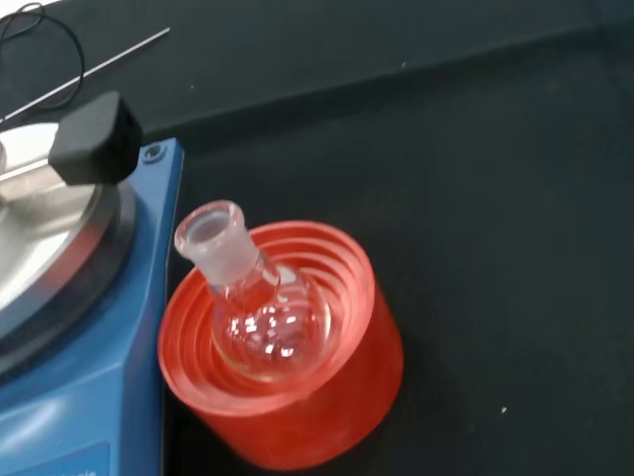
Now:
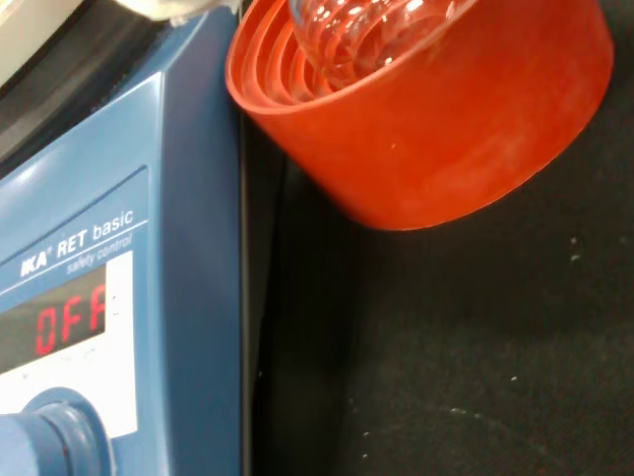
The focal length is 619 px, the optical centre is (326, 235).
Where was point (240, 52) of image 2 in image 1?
[168, 329]
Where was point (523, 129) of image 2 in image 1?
[348, 427]
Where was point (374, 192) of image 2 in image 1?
[253, 450]
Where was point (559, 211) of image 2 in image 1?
out of view
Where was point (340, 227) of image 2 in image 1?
[223, 452]
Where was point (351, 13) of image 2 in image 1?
[252, 338]
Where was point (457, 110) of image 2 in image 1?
[312, 423]
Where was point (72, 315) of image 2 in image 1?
out of view
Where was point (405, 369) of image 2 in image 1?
out of view
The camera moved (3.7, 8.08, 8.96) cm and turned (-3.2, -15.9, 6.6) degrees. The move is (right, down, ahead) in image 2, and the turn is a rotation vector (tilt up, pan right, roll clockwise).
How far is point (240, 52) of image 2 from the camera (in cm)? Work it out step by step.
Match in image 1: (168, 329)
Lens distortion: small
Without the rotation = (168, 329) rotated by (3.2, 15.9, -6.6) degrees = (353, 299)
Shift in y = 299 - 52 = 247 px
Pixels from centre = 299 - 235 = 64 px
Depth = (focal length * move down - pixels from centre * move ahead) / shift = (619 * 8.08 - 64 * 8.96) / 247 = (5001.52 - 573.44) / 247 = 4428.08 / 247 = 17.9 cm
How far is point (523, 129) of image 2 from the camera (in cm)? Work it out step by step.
Match in image 1: (348, 427)
Lens distortion: small
Without the rotation = (348, 427) rotated by (3.2, 15.9, -6.6) degrees = (546, 385)
Shift in y = 385 - 129 = 256 px
Pixels from centre = 385 - 235 = 150 px
Depth = (focal length * move down - pixels from centre * move ahead) / shift = (619 * 8.08 - 150 * 8.96) / 256 = (5001.52 - 1344) / 256 = 3657.52 / 256 = 14.3 cm
